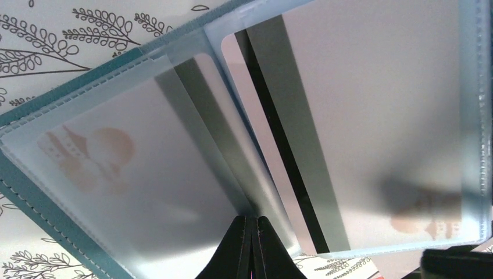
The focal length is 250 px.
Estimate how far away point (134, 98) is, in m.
0.074
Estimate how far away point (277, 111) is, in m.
0.077
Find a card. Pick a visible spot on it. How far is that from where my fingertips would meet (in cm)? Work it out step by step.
Where the fingertips would meet: pixel (252, 229), depth ≈ 9.5 cm
Card: pixel (346, 81), depth ≈ 7.3 cm
Ahead = object depth − fingertip depth = 7.3 − 9.5 = -2.2 cm
Right of the fingertips ≈ 2.7 cm
Down from the fingertips ≈ -5.1 cm
Distance = √(ahead² + right² + down²) = √((-2.2)² + 2.7² + (-5.1)²) = 6.2 cm
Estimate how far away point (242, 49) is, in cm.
7.0
